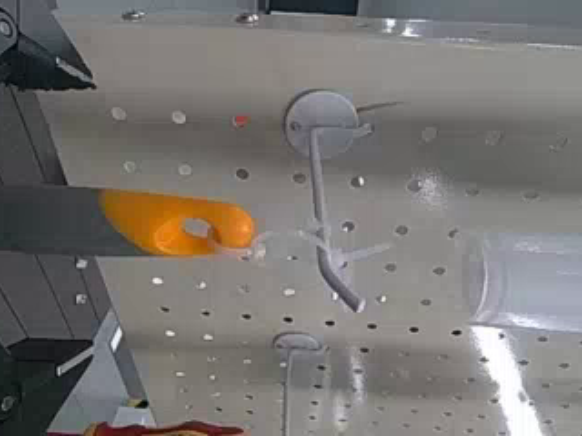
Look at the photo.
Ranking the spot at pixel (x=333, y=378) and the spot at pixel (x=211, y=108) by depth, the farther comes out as the spot at pixel (x=333, y=378).
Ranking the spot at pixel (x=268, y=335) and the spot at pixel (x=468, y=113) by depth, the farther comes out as the spot at pixel (x=268, y=335).
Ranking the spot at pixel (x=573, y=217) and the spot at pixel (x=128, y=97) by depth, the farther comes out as the spot at pixel (x=573, y=217).
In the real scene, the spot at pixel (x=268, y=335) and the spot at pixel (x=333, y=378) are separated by 7.6 centimetres, point to point.
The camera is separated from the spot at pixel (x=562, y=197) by 20.1 centimetres.
